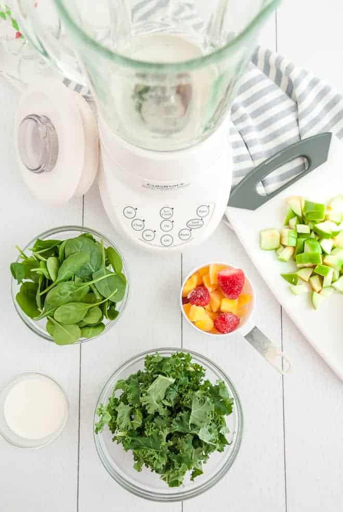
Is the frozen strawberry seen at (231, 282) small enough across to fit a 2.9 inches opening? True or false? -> True.
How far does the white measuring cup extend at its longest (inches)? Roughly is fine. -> 6
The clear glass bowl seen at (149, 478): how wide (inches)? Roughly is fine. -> 7
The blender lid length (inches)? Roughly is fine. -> 5
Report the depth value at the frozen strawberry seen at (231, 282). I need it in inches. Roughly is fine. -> 41
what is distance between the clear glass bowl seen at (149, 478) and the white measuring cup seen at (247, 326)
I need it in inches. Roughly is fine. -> 8
